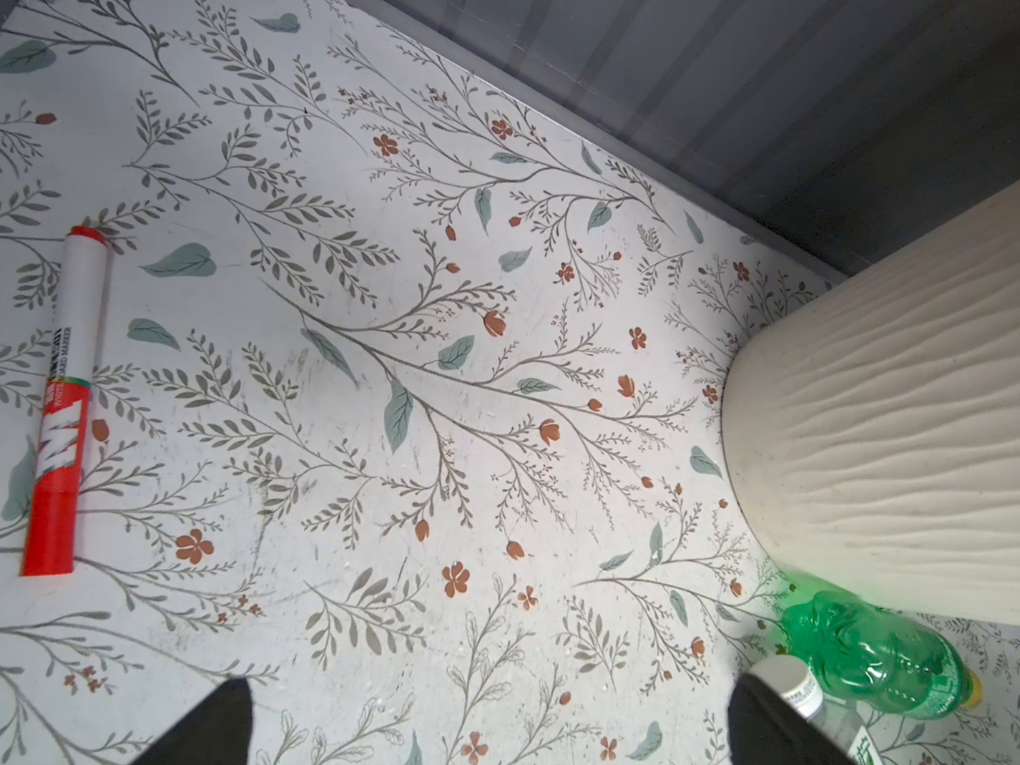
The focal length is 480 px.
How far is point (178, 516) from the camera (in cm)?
22.2
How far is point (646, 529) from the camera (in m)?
0.323
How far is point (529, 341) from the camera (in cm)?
32.0
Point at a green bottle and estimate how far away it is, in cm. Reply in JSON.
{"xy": [880, 660], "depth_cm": 29.8}
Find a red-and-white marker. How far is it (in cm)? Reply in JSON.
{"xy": [84, 245], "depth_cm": 21.7}
